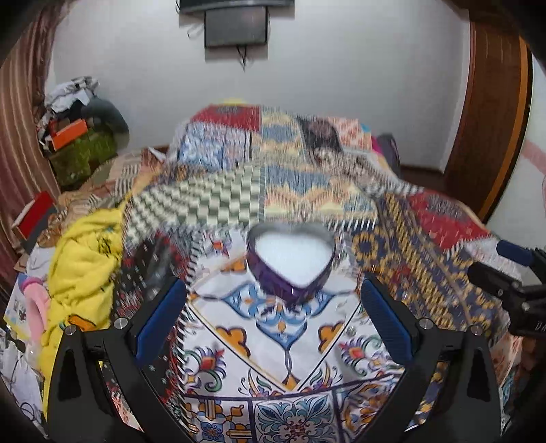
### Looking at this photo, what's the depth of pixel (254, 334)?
About 17cm.

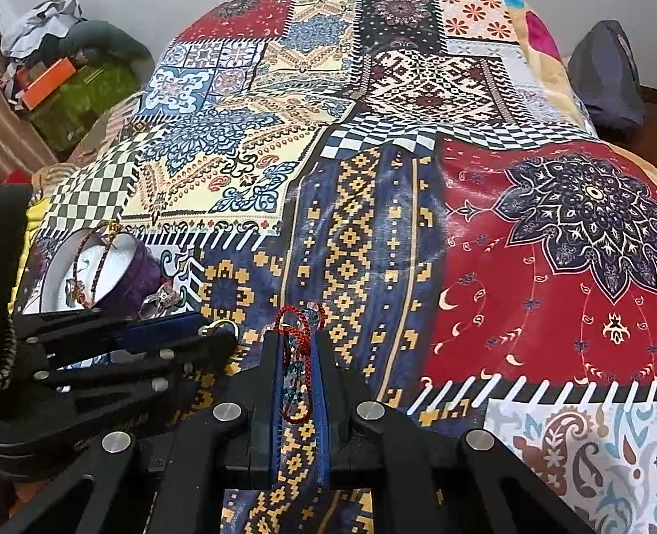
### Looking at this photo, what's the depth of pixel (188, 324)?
About 20cm.

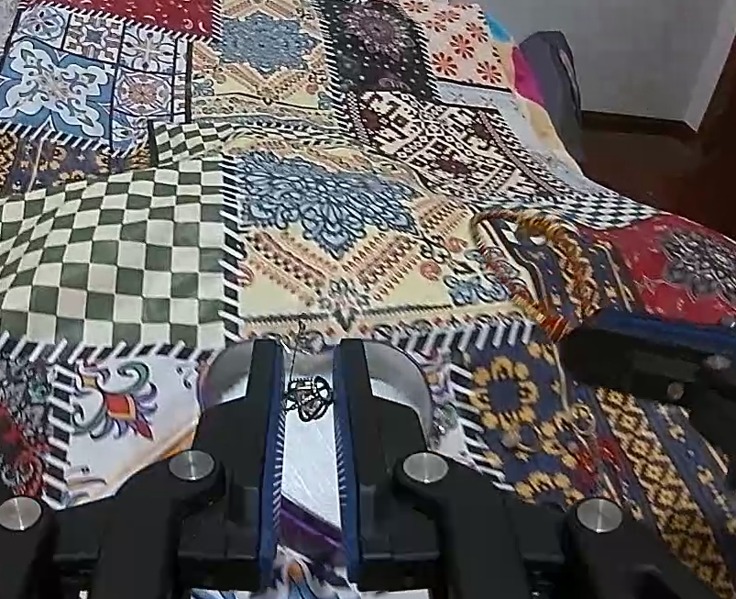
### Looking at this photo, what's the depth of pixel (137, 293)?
About 27cm.

